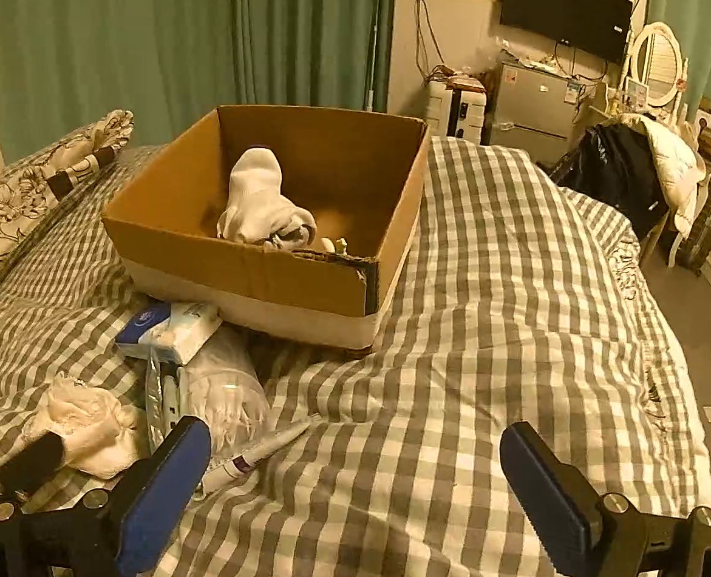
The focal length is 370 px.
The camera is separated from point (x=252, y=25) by 1.72m.
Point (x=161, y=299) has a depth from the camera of 0.28m.
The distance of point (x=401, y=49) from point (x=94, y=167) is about 1.79m.
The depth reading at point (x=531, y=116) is 1.47m.
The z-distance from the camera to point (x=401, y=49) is 1.73m.
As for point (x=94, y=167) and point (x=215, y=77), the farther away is point (x=215, y=77).
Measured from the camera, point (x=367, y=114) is 0.31m away.
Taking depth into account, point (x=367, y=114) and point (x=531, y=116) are 1.56m apart.
